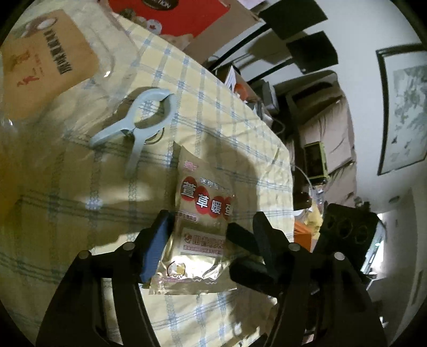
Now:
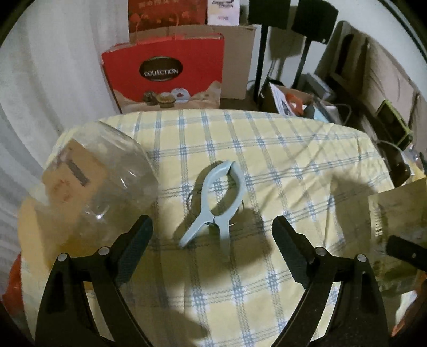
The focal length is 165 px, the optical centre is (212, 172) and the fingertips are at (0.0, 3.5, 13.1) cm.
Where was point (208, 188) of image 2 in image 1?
[139, 104]
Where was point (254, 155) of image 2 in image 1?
[190, 101]
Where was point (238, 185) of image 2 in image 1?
[166, 115]
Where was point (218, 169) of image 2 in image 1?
[157, 91]
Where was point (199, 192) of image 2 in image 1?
[130, 103]
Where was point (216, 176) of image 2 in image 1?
[151, 96]
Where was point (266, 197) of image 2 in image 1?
[184, 138]
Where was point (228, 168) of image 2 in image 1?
[164, 96]
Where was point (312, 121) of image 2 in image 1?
[250, 110]
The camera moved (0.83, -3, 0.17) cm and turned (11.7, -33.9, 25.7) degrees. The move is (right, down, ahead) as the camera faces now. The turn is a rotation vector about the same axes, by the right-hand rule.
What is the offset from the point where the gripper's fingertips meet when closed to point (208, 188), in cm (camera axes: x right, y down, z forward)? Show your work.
In image 1: (139, 104)
Lens distortion: too large to triangulate
Depth ≈ 13.6 cm
Right of the camera = (x − centre x) × depth / focal length = (208 − 212) × 13.6 / 165 = -0.3 cm
Down from the camera = (y − centre y) × depth / focal length = (188 − 172) × 13.6 / 165 = 1.3 cm
From the fingertips = (right, down, depth) − fingertips = (-0.3, 1.3, 13.6) − (0.0, 3.5, 13.1) = (-0.3, -2.2, 0.5) cm
Would closing now pinch that exact spot? no
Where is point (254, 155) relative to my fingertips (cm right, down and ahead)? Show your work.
In image 1: (190, 101)
Lens distortion: too large to triangulate
Depth ≈ 16.9 cm
Right of the camera = (x − centre x) × depth / focal length = (254 − 212) × 16.9 / 165 = 4.3 cm
Down from the camera = (y − centre y) × depth / focal length = (155 − 172) × 16.9 / 165 = -1.7 cm
From the fingertips = (right, down, depth) − fingertips = (4.3, -1.7, 16.9) − (0.0, 3.5, 13.1) = (4.3, -5.2, 3.8) cm
Would closing now pinch that exact spot? no
